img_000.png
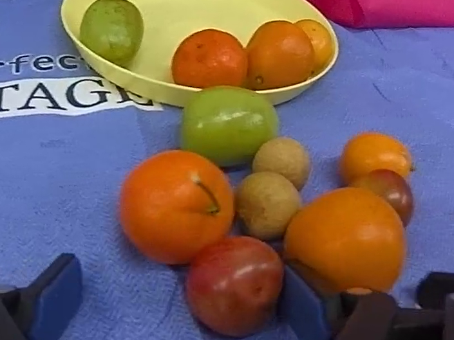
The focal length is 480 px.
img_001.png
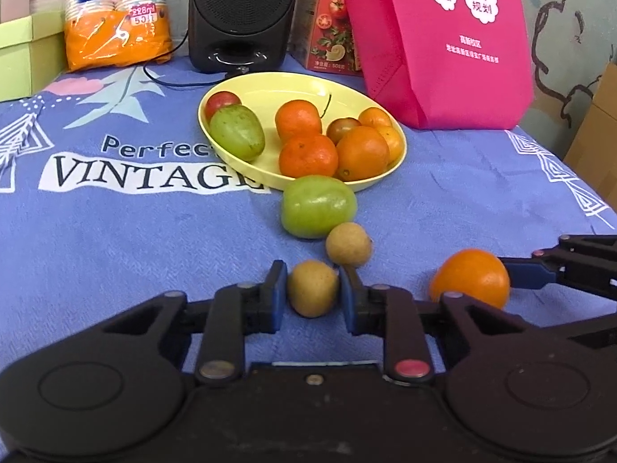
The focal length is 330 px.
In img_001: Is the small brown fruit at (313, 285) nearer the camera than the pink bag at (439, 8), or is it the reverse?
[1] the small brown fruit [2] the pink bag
[1] the small brown fruit
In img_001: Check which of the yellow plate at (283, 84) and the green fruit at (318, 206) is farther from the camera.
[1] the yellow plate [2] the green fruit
[1] the yellow plate
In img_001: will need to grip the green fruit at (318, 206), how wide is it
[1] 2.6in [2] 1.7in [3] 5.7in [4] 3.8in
[2] 1.7in
